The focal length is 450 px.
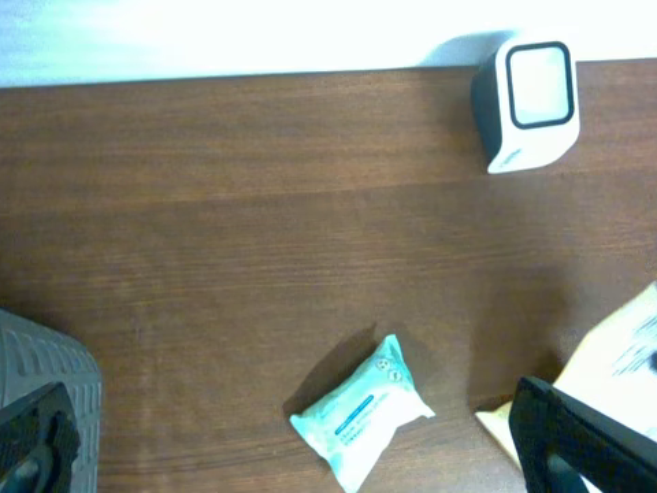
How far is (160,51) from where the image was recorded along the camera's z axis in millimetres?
460

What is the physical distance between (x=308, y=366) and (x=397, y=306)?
0.113 m

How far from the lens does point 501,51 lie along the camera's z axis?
1.520 feet

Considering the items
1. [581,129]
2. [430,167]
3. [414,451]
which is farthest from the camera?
[581,129]

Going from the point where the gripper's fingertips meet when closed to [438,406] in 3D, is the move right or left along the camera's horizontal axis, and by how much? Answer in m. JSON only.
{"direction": "right", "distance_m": 0.120}

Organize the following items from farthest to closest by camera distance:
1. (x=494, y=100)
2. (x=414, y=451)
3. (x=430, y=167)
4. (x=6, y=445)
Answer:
(x=430, y=167) → (x=494, y=100) → (x=414, y=451) → (x=6, y=445)

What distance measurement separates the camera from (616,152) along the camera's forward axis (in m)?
0.559

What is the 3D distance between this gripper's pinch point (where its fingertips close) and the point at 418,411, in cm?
36.8

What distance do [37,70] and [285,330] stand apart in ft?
1.279

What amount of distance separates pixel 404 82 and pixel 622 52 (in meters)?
0.278

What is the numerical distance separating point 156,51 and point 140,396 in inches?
14.04

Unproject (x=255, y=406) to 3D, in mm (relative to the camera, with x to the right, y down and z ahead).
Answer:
(-73, 158, 436)

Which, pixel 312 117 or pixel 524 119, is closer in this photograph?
pixel 524 119

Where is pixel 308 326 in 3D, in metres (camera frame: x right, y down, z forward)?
(-0.021, 0.083, 0.461)

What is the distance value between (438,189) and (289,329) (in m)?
0.230

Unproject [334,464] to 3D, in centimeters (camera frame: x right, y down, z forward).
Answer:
(0.5, 20.4, 41.4)

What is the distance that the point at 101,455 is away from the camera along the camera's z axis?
0.405 metres

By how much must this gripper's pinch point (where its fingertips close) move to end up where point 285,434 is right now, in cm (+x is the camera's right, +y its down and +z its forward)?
(-3.5, 15.1, 33.9)

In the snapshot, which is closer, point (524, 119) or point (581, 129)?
point (524, 119)

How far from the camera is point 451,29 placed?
0.485 metres

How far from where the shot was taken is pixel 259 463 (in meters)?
0.424

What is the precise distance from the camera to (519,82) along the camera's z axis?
46.8 centimetres

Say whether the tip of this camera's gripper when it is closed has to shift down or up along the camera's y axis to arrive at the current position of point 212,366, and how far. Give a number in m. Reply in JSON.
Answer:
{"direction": "down", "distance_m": 0.086}

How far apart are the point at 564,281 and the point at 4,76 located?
65.9cm

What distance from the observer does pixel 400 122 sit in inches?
20.80

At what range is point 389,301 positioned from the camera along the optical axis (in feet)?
1.570

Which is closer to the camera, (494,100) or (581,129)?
(494,100)
